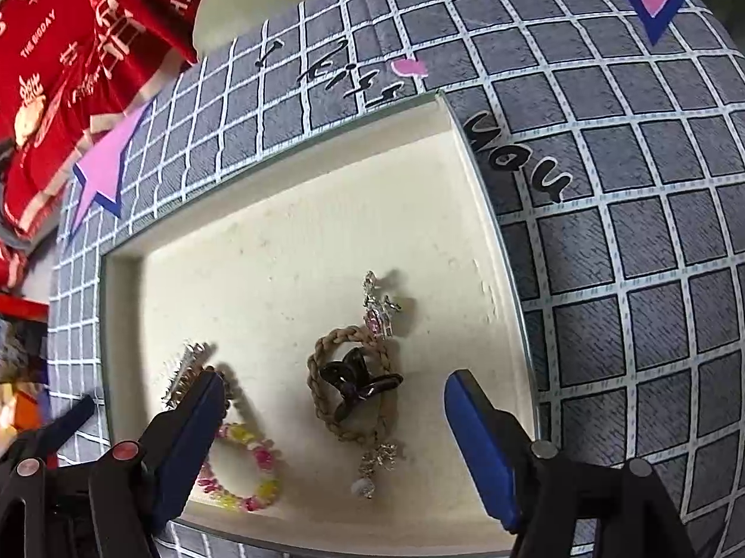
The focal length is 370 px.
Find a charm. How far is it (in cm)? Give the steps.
Pixel: (348, 374)
Edge pixels: (344, 357), (368, 398)
Size in pixels = sqrt((368 - 344)**2 + (398 - 357)**2) = 48 px
Physical size ~ 2.2 cm
Distance from the camera = focal length * physical size / size in pixels = 370 * 2.2 / 48 = 17.0 cm
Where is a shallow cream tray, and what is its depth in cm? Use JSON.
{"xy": [258, 266], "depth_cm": 22.3}
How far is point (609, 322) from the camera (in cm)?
13.2
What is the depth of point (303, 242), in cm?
21.1
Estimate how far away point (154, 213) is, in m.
0.291
